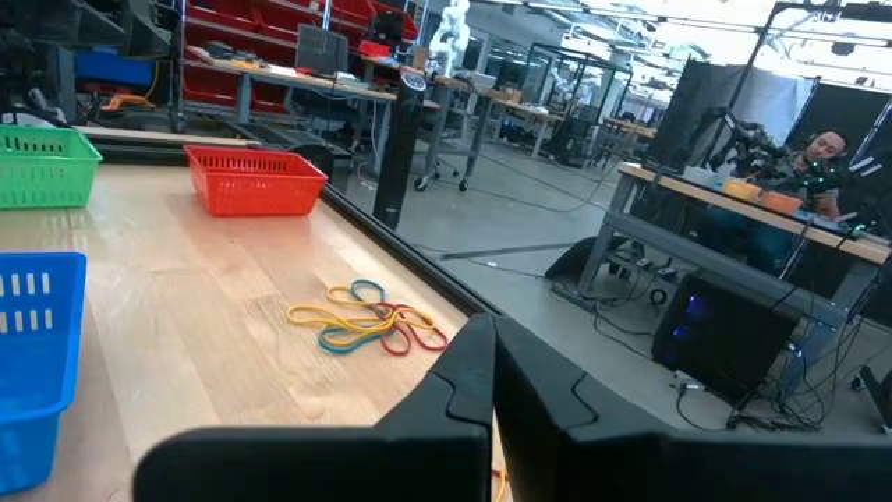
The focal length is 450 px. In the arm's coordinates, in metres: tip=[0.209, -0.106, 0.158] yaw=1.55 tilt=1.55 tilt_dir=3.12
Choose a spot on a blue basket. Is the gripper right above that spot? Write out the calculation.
Blue basket: at (42, 276)
Going straight down, the gripper lands: below the image
Error right in the image ≈ -0.246 m
Error up in the image ≈ 0.159 m
Image right, in the arm's axes = (cos(yaw), sin(yaw)) = (cos(1.55), sin(1.55)) = (0.021, 1.000)
Image up, in the arm's axes = (-sin(yaw), cos(yaw)) = (-1.000, 0.021)
Move = error right × image right + error up × image up = -0.246 × (0.021, 1.000) + 0.159 × (-1.000, 0.021) = (-0.164, -0.243) m
Goal = tip + move = (0.209, -0.106) + (-0.164, -0.243) = (0.045, -0.349) m
Length of the move = √((-0.164)² + (-0.243)²) = 0.293 m
Lined up (within 0.02 m)? 0.293 ≥ 0.02, so no
